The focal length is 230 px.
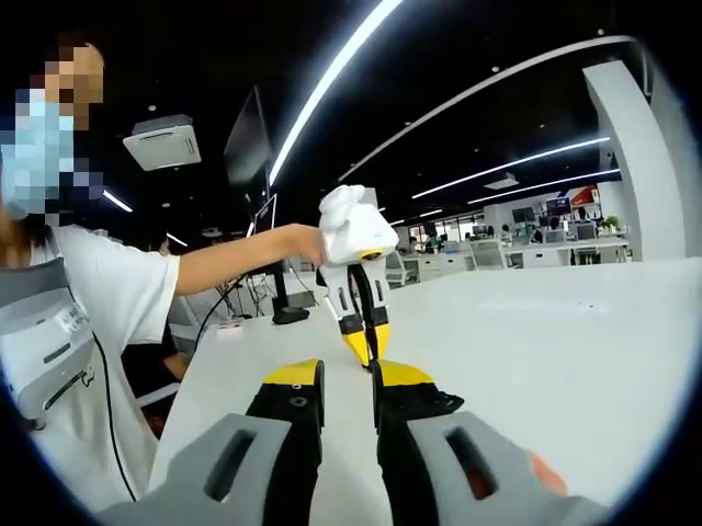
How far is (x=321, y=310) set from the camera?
2.272 ft

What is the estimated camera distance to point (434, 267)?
3.012 m

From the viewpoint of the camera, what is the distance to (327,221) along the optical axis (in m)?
0.236

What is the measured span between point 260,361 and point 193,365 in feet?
0.415

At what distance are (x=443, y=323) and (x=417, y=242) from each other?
197.44 inches

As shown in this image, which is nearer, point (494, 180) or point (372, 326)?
point (372, 326)

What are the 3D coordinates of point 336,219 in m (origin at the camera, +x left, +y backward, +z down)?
(0.014, -0.229, -0.043)

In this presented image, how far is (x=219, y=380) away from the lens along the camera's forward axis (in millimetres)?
252

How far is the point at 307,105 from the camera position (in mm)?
2107

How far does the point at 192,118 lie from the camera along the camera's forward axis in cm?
188.9

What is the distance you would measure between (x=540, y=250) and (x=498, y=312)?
2.048 metres

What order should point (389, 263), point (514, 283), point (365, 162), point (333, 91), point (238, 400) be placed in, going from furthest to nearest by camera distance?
point (365, 162)
point (389, 263)
point (333, 91)
point (514, 283)
point (238, 400)

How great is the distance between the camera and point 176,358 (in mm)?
628

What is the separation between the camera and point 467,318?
40.2cm

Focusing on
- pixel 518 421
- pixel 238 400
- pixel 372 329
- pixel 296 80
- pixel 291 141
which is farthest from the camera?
pixel 291 141

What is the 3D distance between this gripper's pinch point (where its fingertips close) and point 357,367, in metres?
0.178

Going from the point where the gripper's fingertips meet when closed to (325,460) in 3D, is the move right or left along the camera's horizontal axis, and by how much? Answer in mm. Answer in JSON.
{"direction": "left", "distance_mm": 30}

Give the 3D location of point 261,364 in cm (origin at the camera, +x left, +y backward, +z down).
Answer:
(13.7, -31.5, 15.7)

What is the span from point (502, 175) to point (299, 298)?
505.0 centimetres

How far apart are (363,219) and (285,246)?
13.7 cm

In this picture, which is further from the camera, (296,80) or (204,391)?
(296,80)

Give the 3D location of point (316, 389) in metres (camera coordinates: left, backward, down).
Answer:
(0.013, -0.080, 0.050)

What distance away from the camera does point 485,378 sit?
19.1 centimetres

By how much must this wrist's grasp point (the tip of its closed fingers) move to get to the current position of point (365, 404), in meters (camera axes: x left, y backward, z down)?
(-0.003, -0.067, 0.084)

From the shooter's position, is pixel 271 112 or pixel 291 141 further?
pixel 291 141

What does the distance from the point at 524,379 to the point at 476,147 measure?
4.505 metres

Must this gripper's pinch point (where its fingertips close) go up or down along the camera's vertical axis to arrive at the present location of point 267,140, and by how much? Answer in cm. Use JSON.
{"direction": "up", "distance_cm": 48.8}
